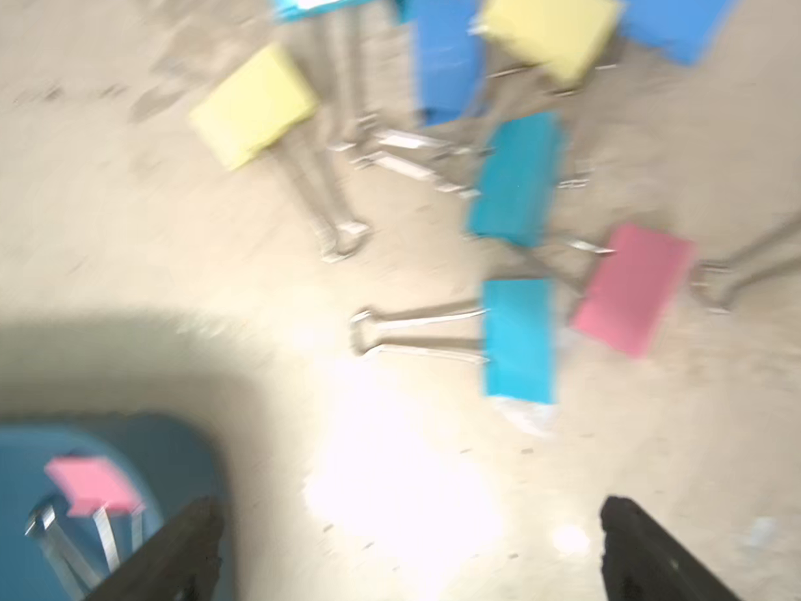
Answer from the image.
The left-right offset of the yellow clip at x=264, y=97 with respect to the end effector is 7.3 cm to the left.
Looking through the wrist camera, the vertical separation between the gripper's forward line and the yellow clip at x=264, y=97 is 6.6 cm up.
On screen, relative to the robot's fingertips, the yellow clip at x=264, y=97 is higher.
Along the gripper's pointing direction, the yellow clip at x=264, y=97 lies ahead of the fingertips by 16.4 cm.
